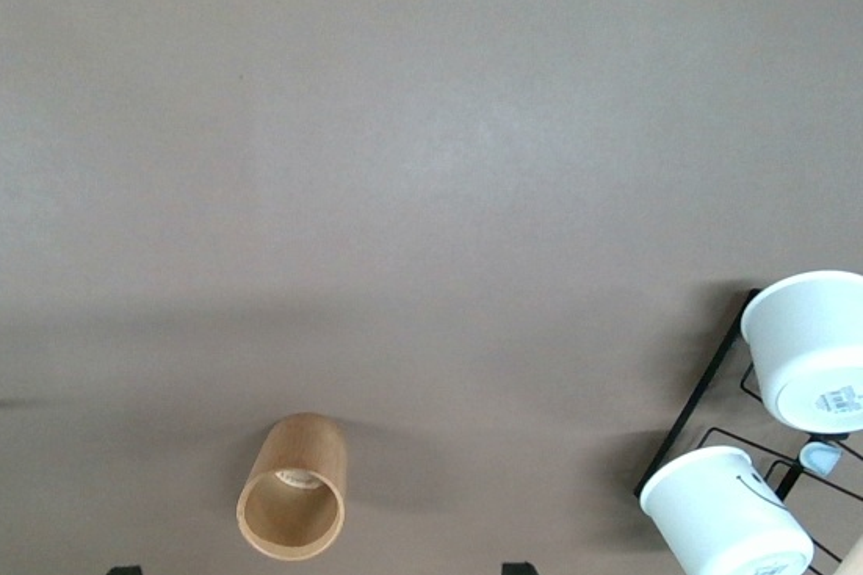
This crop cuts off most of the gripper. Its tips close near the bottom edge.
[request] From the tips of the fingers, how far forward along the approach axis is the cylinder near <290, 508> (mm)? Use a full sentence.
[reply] Along the gripper's pointing direction, the cylinder near <290, 508> lies ahead of the fingertips by 359 mm.
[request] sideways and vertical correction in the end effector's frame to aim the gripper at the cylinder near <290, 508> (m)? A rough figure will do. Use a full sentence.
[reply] The sideways and vertical offset from the gripper's axis to the cylinder near <290, 508> is 0.05 m to the left and 0.12 m down.
